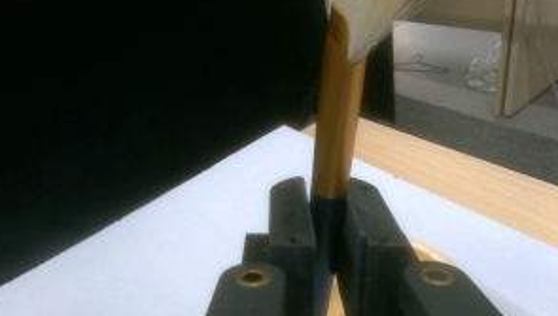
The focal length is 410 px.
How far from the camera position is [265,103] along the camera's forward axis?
26.13 inches

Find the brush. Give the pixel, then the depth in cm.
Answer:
(335, 118), 8.5 cm

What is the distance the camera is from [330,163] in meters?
0.09

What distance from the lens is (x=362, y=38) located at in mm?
76

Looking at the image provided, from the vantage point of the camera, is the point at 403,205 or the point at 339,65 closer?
the point at 339,65

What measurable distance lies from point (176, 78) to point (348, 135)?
0.53m

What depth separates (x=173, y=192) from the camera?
50.0cm

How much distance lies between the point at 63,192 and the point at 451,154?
49.3 centimetres

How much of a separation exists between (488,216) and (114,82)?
0.47 meters

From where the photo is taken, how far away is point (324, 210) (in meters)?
0.09

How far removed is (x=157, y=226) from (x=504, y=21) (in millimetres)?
1683

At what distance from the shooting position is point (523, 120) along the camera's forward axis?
1766mm

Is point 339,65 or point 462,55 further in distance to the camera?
point 462,55

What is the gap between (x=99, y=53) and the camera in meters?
0.52

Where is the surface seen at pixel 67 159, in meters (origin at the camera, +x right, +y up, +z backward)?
(-0.274, -0.003, -0.534)

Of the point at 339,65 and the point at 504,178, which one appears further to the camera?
the point at 504,178

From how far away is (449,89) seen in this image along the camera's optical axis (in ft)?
6.93

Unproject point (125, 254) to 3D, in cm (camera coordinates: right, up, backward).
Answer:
(-15.8, -10.0, -42.0)
